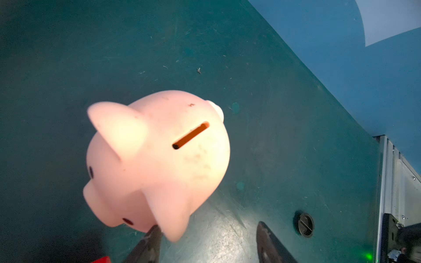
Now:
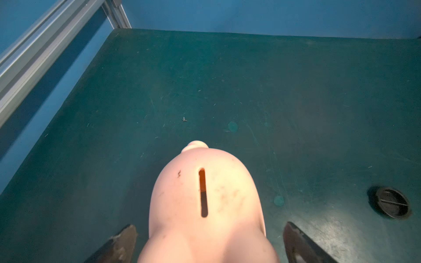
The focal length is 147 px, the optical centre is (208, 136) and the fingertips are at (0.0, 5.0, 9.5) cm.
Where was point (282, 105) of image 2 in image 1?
[277, 118]
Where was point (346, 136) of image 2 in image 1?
[303, 169]
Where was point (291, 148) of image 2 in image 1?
[267, 154]
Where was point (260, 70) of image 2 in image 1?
[277, 78]
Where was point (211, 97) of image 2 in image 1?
[230, 69]
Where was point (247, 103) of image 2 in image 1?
[255, 97]
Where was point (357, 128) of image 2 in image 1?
[312, 168]
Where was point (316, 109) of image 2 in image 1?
[297, 138]
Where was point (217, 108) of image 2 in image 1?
[231, 82]
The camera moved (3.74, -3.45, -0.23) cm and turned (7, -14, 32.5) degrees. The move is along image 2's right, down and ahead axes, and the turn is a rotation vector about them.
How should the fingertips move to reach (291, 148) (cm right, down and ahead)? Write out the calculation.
Same point in image 1: (267, 154)
Lens distortion: small
Without the rotation = (267, 154) rotated by (-7, 14, -32.5) degrees = (319, 124)
Shift in x = 319 - 291 = 28 px
Pixels from centre = 319 - 208 = 111 px
Depth = (focal length · move right - pixels from centre · move ahead) / shift = (147 · 3.74 - 111 · (-0.23)) / 28 = (549.78 - (-25.53)) / 28 = 575.31 / 28 = 20.5 cm
Right of the camera = (x - centre x) · depth / focal length = (291 - 208) · 20.5 / 147 = 11.6 cm
Down from the camera = (y - centre y) · depth / focal length = (148 - 136) · 20.5 / 147 = 1.7 cm
Offset = (right, down, depth) - fingertips = (11.6, 1.7, 20.5) - (0.0, 5.0, 9.5) = (11.6, -3.3, 11.0) cm
Between the fingers? no
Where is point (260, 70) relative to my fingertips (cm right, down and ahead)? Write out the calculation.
Same point in image 1: (277, 78)
Lens distortion: small, but non-square pixels can throw off triangulation
Depth ≈ 28.0 cm
Right of the camera ≈ 9.8 cm
Down from the camera ≈ -11.8 cm
Offset = (right, down, depth) - fingertips = (9.8, -11.8, 28.0) - (0.0, 5.0, 9.5) = (9.8, -16.8, 18.5) cm
Between the fingers? no
